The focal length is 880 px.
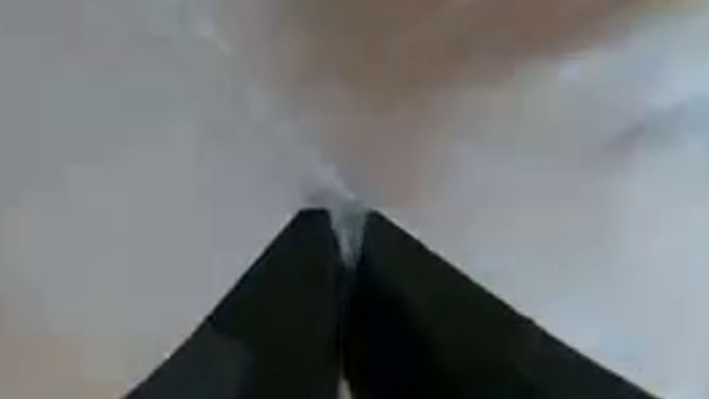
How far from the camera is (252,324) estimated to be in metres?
0.074

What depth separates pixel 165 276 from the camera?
0.212 m

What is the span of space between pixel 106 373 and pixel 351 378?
0.386 feet

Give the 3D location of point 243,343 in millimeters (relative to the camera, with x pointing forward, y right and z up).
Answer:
(70, -9, -11)

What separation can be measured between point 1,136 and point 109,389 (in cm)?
6.4

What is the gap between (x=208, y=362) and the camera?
0.067 meters

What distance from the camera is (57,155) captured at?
206 millimetres

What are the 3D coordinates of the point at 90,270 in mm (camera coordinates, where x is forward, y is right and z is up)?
(201, -62, -17)

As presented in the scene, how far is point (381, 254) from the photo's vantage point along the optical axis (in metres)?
0.091

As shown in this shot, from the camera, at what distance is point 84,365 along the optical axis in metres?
0.193

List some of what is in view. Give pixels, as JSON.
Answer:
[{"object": "bubble wrap", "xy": [297, 155]}]

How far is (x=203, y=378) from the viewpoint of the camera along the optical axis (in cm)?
6.5

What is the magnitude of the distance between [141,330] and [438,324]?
0.465ft

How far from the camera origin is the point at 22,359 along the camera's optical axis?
186 mm

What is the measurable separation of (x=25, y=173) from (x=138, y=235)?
0.031 meters
